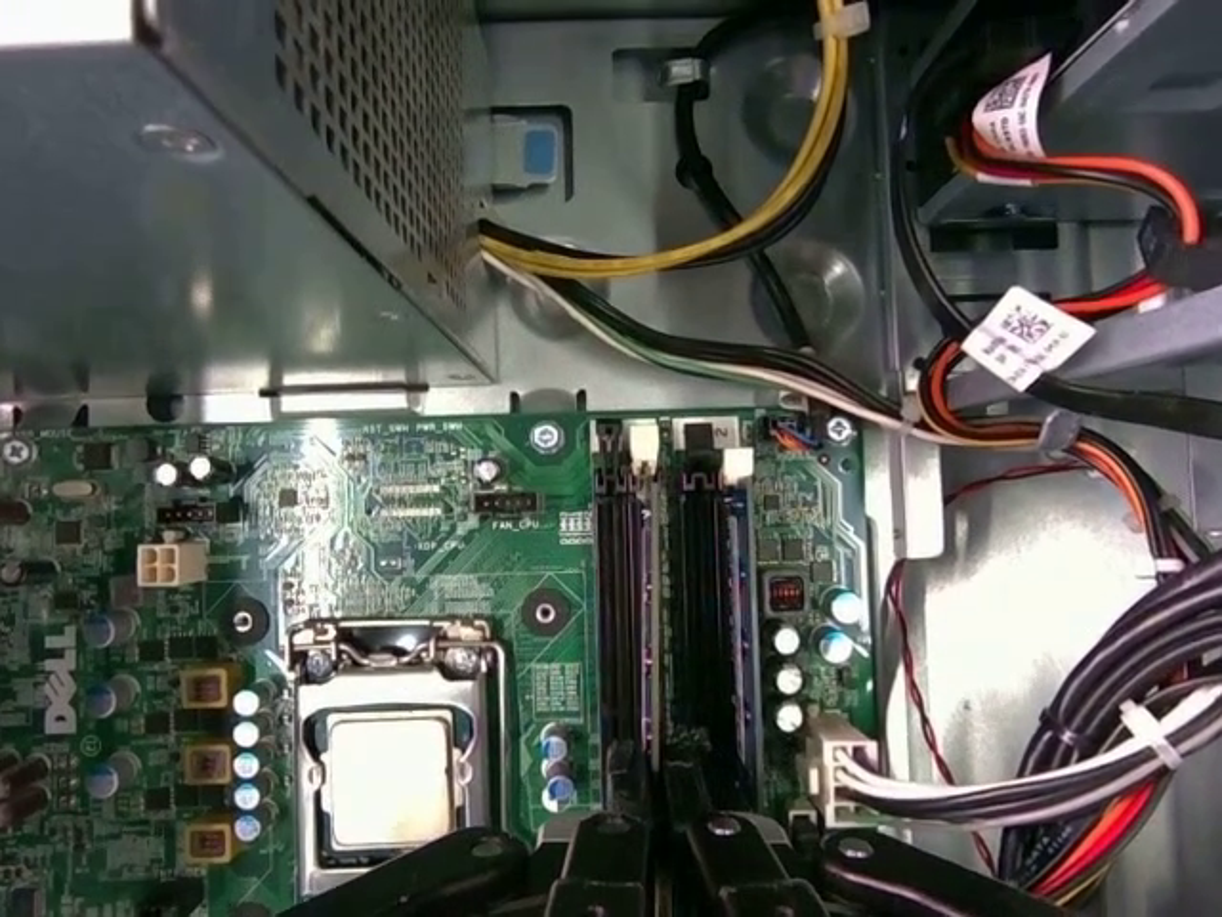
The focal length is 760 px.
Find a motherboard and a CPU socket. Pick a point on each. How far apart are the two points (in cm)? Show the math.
Motherboard: at (308, 648), depth ≈ 18.4 cm
CPU socket: at (401, 736), depth ≈ 18.0 cm
Difference across the image ≈ 3.1 cm
Depth difference = 18.4 − 18.0 = 0.4 cm
Distance = √(difference across the image² + depth difference²) = √(3.1² + 0.4²) = 3.1 cm
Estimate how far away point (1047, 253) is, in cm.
19.6
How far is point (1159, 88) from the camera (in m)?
0.13
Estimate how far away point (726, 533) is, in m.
0.17
